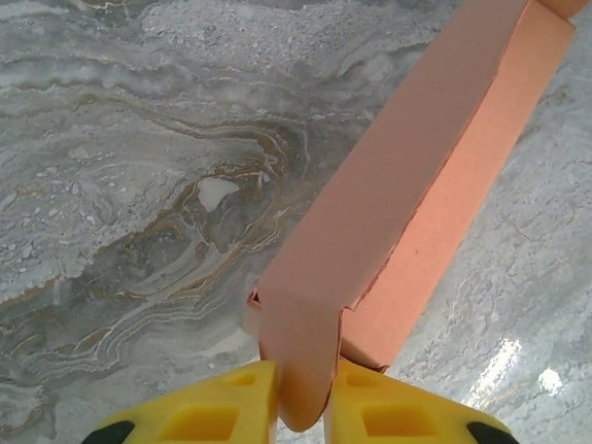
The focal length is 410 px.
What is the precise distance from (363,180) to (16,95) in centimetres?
21.7

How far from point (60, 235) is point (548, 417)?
0.868 ft

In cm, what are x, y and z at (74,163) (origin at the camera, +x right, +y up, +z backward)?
(-11.8, 3.1, -21.5)

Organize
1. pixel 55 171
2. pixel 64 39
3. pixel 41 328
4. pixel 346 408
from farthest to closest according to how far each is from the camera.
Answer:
pixel 64 39, pixel 55 171, pixel 41 328, pixel 346 408

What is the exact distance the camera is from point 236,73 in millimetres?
246

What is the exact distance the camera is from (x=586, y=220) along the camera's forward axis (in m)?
0.243

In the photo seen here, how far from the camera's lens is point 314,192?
0.227m

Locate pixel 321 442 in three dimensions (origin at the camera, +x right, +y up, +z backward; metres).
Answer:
(0.012, -0.103, -0.186)

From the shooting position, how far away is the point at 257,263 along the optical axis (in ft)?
0.688

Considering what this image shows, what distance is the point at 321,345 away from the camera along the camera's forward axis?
8.9 cm

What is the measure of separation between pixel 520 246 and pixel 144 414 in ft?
0.748

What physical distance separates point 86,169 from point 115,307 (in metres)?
0.076

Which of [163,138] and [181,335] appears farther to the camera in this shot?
[163,138]

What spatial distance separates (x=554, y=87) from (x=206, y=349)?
27.9cm

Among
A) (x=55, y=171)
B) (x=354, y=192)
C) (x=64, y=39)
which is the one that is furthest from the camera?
(x=64, y=39)

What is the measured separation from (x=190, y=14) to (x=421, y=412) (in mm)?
265

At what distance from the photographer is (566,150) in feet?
0.848

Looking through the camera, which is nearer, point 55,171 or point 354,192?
point 354,192

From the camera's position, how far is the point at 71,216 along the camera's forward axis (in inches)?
8.09

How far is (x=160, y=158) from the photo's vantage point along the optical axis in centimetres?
22.2

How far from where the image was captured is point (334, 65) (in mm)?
257

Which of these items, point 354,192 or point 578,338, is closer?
point 354,192

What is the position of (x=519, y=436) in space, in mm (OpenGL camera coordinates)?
(111, -107, -197)
